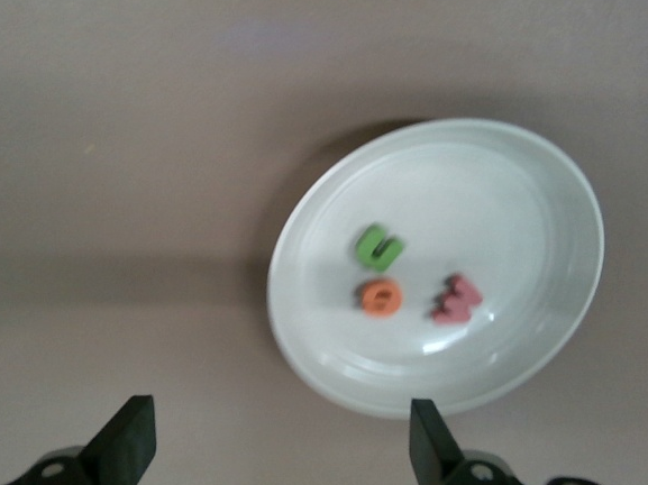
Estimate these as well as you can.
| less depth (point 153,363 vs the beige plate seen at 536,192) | beige plate seen at 536,192 |
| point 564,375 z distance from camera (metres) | 0.329 |
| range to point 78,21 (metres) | 0.205 |
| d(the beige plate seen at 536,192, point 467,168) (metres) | 0.043 |
